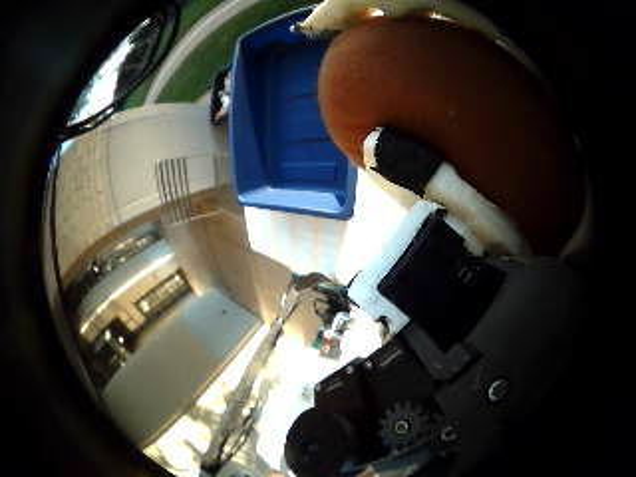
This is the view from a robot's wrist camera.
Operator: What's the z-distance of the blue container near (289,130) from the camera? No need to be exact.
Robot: 27 cm
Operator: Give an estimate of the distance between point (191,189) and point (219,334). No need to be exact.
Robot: 304 cm
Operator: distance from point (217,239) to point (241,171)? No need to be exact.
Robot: 250 cm
